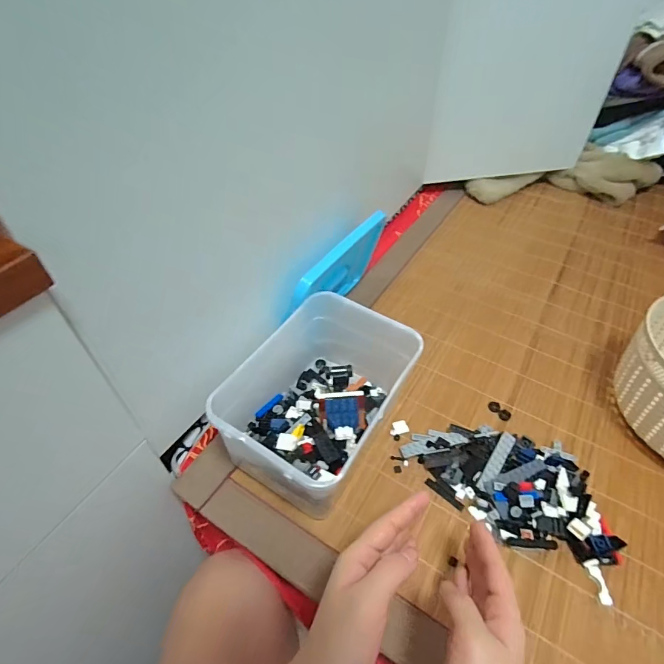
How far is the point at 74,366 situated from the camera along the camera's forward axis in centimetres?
30.0

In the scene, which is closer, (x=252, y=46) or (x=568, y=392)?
(x=252, y=46)

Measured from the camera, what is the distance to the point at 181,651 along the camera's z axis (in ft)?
1.257

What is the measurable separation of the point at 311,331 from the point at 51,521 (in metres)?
0.333

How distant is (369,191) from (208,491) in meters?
0.550

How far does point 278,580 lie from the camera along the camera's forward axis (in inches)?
16.36

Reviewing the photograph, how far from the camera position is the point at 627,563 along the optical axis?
1.346 ft

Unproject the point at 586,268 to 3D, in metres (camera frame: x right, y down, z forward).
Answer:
(0.464, -0.117, 0.748)

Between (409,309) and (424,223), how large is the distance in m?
0.254

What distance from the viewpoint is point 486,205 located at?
901 millimetres

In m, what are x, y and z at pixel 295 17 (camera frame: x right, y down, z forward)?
(-0.045, -0.389, 0.506)

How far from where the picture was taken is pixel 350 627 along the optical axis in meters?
0.257

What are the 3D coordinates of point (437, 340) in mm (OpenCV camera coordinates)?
(158, 12, 611)

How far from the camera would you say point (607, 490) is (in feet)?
1.530

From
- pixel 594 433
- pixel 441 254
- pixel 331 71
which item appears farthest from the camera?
pixel 441 254

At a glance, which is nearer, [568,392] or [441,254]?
[568,392]

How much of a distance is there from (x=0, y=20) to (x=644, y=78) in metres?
0.996

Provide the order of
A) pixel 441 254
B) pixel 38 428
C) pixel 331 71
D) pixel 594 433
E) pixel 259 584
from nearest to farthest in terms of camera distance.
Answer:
pixel 38 428 → pixel 259 584 → pixel 594 433 → pixel 331 71 → pixel 441 254

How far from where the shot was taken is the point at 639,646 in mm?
366

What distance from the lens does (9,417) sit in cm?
27.0

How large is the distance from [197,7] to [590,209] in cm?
84.2

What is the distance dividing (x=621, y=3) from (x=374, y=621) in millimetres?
1264

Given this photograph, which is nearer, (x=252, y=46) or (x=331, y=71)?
(x=252, y=46)
